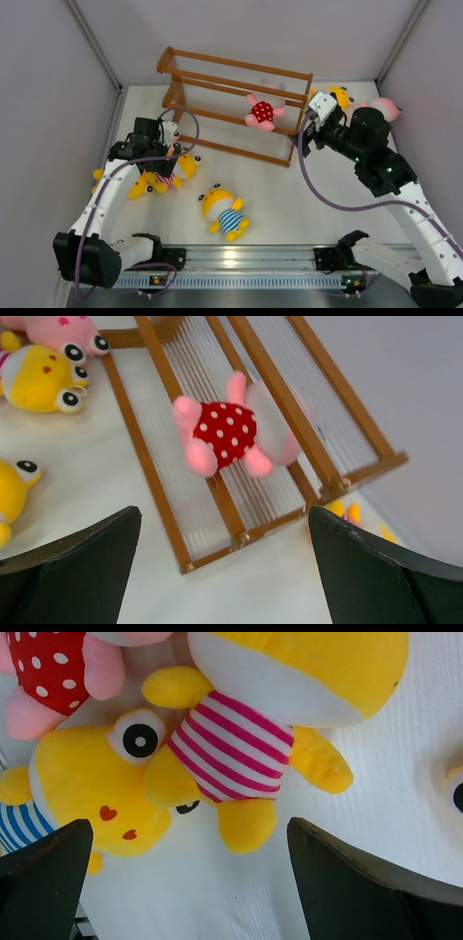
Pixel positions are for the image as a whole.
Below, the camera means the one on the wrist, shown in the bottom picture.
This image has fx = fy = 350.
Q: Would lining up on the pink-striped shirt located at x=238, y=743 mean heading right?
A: Yep.
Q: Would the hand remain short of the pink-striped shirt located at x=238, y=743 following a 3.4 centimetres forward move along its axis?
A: Yep.
